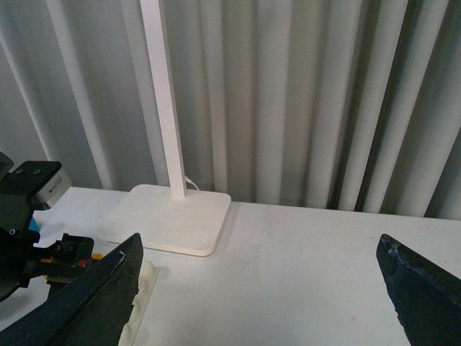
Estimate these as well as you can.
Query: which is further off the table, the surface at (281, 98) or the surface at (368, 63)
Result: The surface at (368, 63).
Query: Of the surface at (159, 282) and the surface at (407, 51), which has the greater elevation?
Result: The surface at (407, 51).
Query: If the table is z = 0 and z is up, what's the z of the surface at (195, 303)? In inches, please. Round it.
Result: Approx. 0 inches.
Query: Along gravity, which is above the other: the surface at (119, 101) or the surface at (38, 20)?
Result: The surface at (38, 20).
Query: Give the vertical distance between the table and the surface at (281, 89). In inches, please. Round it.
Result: Approx. 8 inches.
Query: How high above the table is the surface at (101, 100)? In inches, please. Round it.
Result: Approx. 7 inches.
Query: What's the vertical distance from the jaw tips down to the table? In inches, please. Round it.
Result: Approx. 10 inches.
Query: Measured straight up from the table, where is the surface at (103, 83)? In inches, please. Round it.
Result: Approx. 8 inches.
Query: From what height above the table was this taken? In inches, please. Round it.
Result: Approx. 13 inches.
